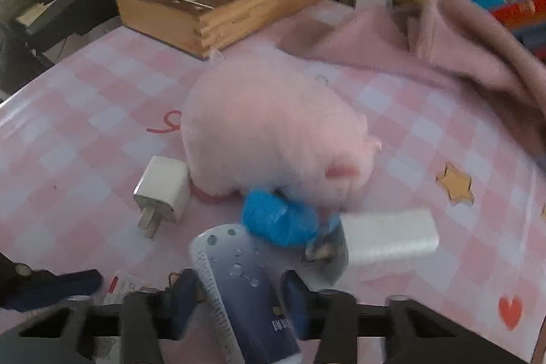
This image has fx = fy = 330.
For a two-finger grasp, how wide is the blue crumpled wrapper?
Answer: Around 2.5 centimetres, I'd say.
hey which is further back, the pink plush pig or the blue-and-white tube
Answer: The pink plush pig is more distant.
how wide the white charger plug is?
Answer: roughly 3.0 centimetres
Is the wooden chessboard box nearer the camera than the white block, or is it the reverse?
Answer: Looks like the white block.
